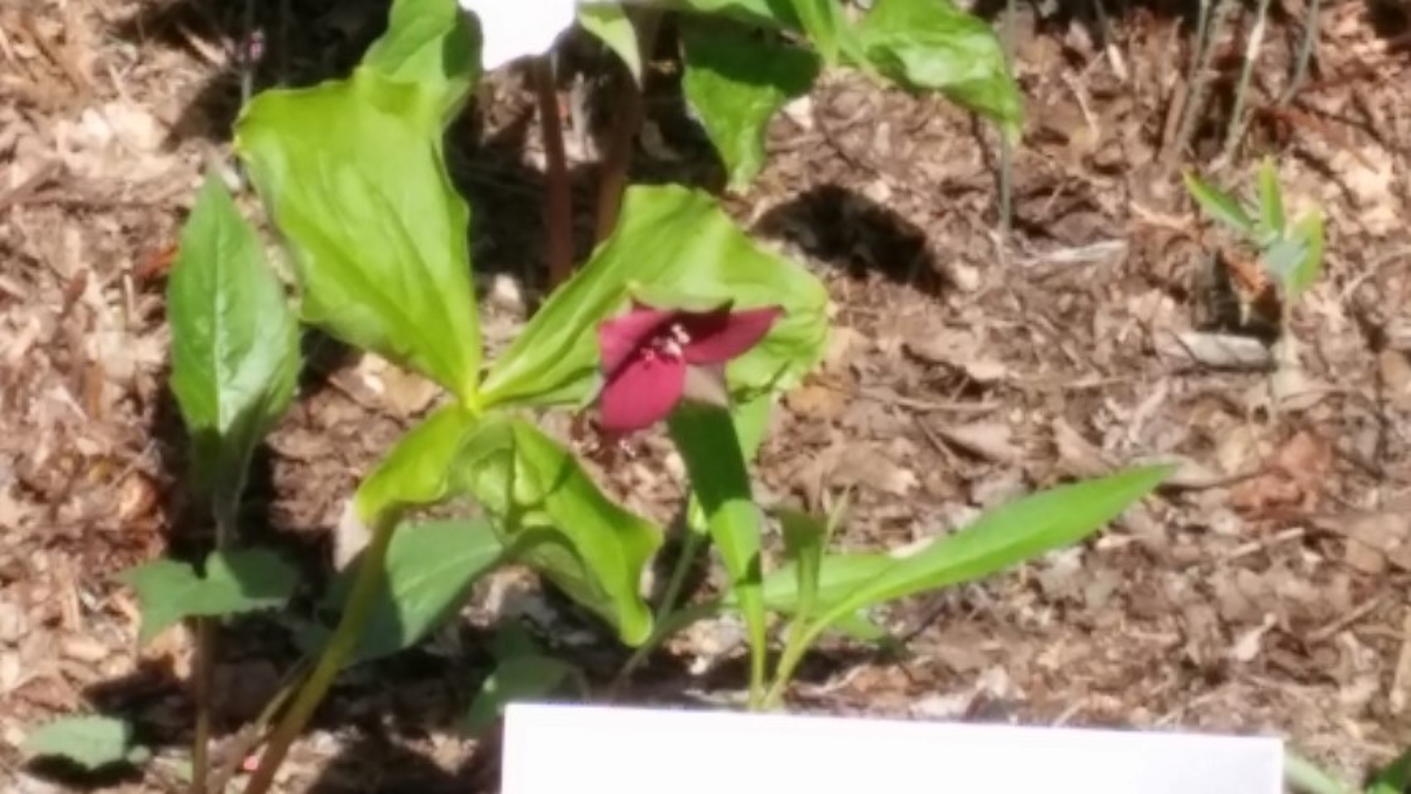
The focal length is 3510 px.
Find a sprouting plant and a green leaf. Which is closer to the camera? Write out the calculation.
Sprouting plant: pixel (1266, 239), depth: about 134.0 cm
Green leaf: pixel (999, 538), depth: about 116.0 cm
Compare the depths: 116.0 < 134.0
Closer: green leaf
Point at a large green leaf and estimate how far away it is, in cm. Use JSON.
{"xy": [675, 265], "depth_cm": 110.7}
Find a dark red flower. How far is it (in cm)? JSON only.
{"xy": [670, 359], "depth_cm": 100.6}
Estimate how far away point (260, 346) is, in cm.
120.2
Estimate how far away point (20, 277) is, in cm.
135.9
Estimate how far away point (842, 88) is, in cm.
144.7
